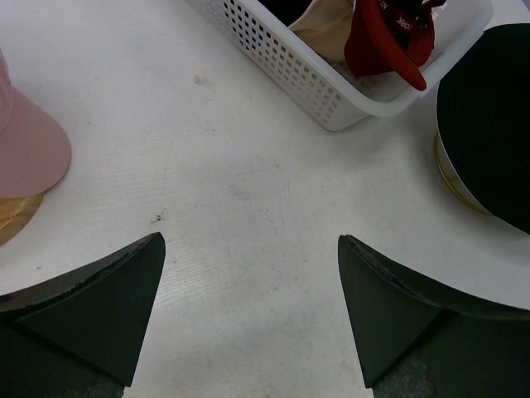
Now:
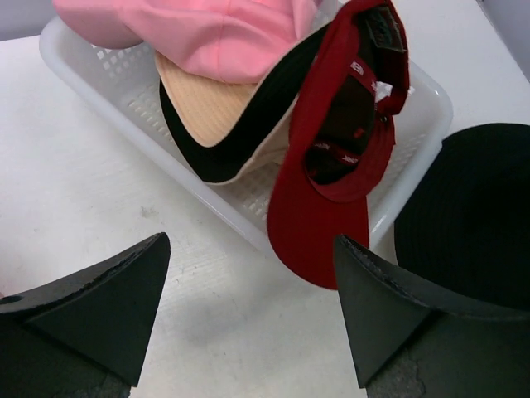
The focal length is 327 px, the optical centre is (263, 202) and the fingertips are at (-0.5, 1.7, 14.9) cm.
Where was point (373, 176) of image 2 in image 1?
[422, 52]
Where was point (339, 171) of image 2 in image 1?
[396, 33]
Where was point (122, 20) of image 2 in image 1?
out of view
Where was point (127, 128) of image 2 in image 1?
out of view
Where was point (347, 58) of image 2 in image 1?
out of view
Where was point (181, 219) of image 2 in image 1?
[232, 90]
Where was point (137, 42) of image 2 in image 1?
out of view
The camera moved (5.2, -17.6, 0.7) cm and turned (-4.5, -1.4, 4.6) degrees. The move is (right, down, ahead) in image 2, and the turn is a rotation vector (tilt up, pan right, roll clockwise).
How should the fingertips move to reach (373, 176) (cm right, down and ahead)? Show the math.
Match in image 1: (422, 52)
Lens distortion: small
With the camera's turn undone = (422, 52) rotated by (4.5, 1.4, -4.6) degrees = (425, 4)
Shift in y = 4 - 176 = -172 px
Pixels from centre = 4 - 202 = -198 px
Depth = (focal length · move down - pixels from centre · move ahead) / shift = (327 · (-17.6) - (-198) · 0.7) / (-172) = (-5755.2 - (-138.6)) / (-172) = -5616.6 / (-172) = 32.7 cm
Right of the camera = (x - centre x) · depth / focal length = (373 - 263) · 32.7 / 327 = 11.0 cm
Down from the camera = (y - centre y) · depth / focal length = (176 - 202) · 32.7 / 327 = -2.6 cm
Offset = (right, down, depth) - fingertips = (11.0, -2.6, 32.7) - (-0.5, 1.7, 14.9) = (11.5, -4.3, 17.8) cm
Is that point where the fingertips would close? no
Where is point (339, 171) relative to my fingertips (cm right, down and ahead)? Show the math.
Match in image 1: (396, 33)
Lens distortion: small
With the camera's turn undone = (396, 33) rotated by (4.5, 1.4, -4.6) degrees = (396, -14)
Shift in y = -14 - 171 = -185 px
Pixels from centre = -14 - 202 = -216 px
Depth = (focal length · move down - pixels from centre · move ahead) / shift = (327 · (-17.6) - (-216) · 0.7) / (-185) = (-5755.2 - (-151.2)) / (-185) = -5604 / (-185) = 30.3 cm
Right of the camera = (x - centre x) · depth / focal length = (339 - 263) · 30.3 / 327 = 7.0 cm
Down from the camera = (y - centre y) · depth / focal length = (171 - 202) · 30.3 / 327 = -2.9 cm
Offset = (right, down, depth) - fingertips = (7.0, -2.9, 30.3) - (-0.5, 1.7, 14.9) = (7.5, -4.6, 15.4) cm
Is that point where the fingertips would close? no
